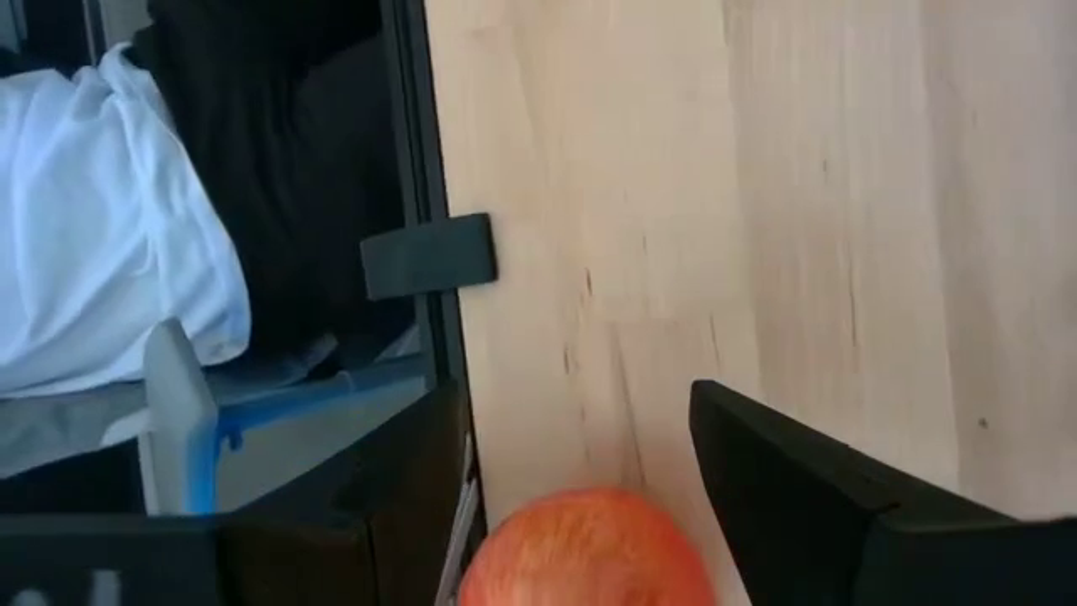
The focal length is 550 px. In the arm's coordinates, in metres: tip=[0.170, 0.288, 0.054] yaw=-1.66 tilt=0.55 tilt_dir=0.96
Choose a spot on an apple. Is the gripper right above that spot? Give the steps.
Apple: at (579, 547)
Going straight down, the gripper lands at: (674, 348)
Gap right in the picture ≈ -0.012 m
Gap up in the picture ≈ -0.045 m
Picture right, in the arm's axes = (cos(yaw), sin(yaw)) = (cos(-1.66), sin(-1.66)) = (-0.089, -0.996)
Picture up, in the arm's axes = (-sin(yaw), cos(yaw)) = (0.996, -0.089)
Move = gap right · picture right + gap up · picture up = -0.012 · (-0.089, -0.996) + (-0.045) · (0.996, -0.089) = (-0.044, 0.016) m
Target = tip + move = (0.170, 0.288) + (-0.044, 0.016) = (0.126, 0.304) m
Distance to move = √((-0.044)² + 0.016²) = 0.047 m
Lined up (within 0.02 m)? 0.047 ≥ 0.02, so no
